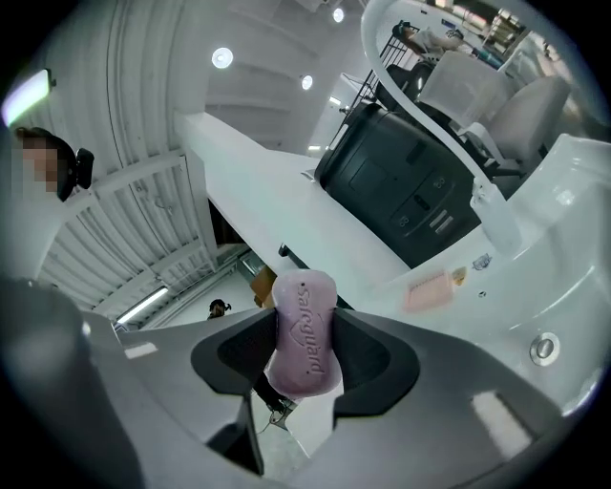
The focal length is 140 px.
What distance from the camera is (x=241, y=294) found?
3385mm

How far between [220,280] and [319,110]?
22.742 feet

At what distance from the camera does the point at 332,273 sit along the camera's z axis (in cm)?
58.2

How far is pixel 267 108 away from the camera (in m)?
3.80

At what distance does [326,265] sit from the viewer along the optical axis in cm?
58.2

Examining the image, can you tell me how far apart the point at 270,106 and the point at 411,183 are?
5604mm

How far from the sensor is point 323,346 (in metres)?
0.09

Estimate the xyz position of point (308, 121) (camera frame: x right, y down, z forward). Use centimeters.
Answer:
(12.1, -474.3, 491.4)

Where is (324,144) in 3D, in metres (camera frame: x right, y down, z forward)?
(0.739, -3.809, 5.223)

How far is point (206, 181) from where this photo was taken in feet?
5.31

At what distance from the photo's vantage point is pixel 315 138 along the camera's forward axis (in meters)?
5.29

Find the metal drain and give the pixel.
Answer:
(543, 349)

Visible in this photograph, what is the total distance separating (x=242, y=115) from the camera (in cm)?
345.6

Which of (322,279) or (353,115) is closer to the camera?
(322,279)

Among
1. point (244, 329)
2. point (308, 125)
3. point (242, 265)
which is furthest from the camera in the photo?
point (308, 125)

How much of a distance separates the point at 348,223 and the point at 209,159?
95.2 centimetres

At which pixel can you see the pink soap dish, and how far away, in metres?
(427, 291), 0.256 metres

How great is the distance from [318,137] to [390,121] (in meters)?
5.96

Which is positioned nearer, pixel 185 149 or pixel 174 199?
pixel 185 149
